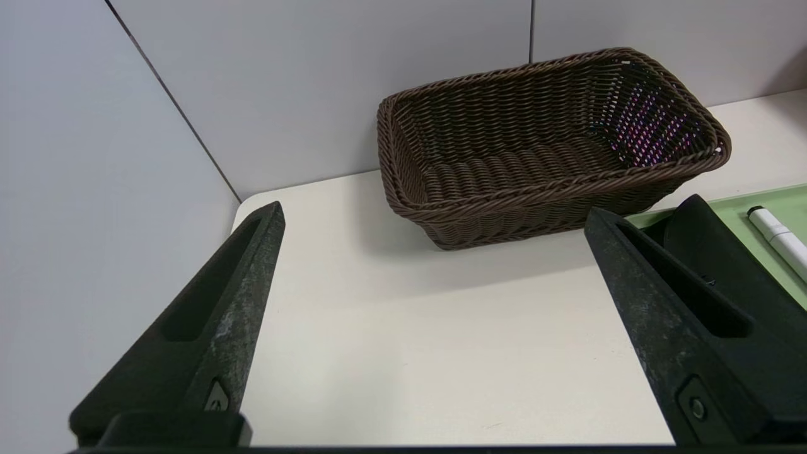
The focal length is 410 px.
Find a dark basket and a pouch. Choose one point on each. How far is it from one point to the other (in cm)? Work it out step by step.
Dark basket: pixel (548, 188), depth ≈ 33.8 cm
Pouch: pixel (699, 234), depth ≈ 35.0 cm
Gap in the image plane ≈ 14.2 cm
Depth gap = 35.0 - 33.8 = 1.2 cm
Total distance = sqrt(gap in the image plane^2 + depth gap^2) = sqrt(14.2^2 + 1.2^2) = 14.3 cm
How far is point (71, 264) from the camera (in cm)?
29.8
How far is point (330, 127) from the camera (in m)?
0.50
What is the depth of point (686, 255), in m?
0.34
